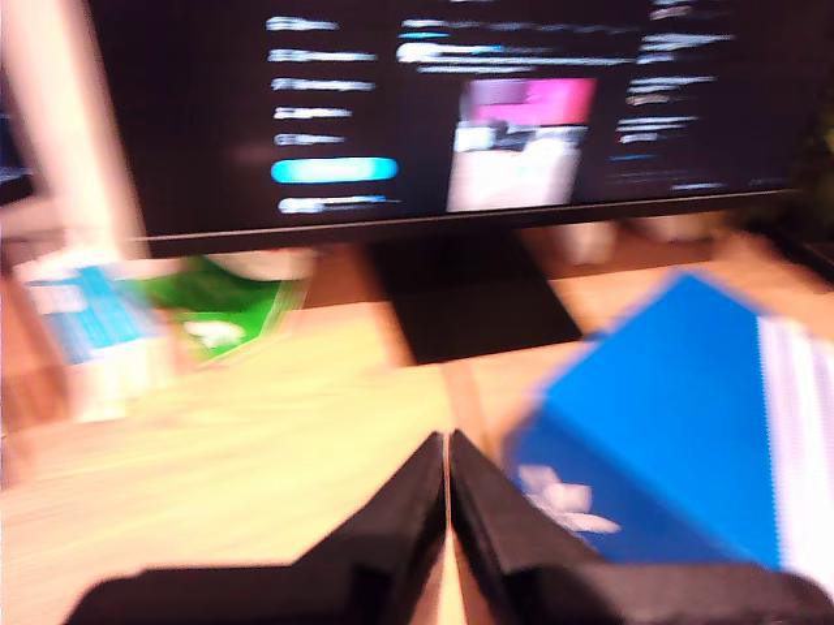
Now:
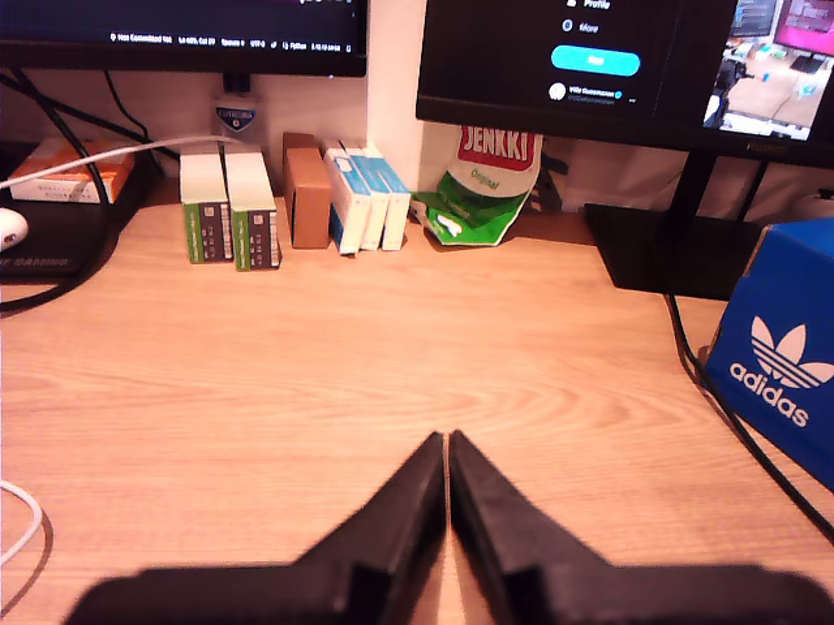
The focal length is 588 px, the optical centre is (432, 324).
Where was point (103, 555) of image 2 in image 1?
out of view
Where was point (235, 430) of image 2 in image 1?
out of view
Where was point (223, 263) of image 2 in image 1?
out of view
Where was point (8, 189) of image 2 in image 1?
out of view
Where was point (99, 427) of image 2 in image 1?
out of view
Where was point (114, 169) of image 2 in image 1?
out of view
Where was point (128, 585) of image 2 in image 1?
on the gripper
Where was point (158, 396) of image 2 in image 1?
out of view
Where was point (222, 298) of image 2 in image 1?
out of view
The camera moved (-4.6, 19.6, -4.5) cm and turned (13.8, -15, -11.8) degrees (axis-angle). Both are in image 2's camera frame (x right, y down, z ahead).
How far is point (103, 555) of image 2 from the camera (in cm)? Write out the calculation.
Same point in image 1: out of view, so can't triangulate
Depth by eye ~ 24.1 cm
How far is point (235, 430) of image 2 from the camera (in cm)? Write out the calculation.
Same point in image 1: out of view, so can't triangulate
Depth by eye ~ 31.0 cm
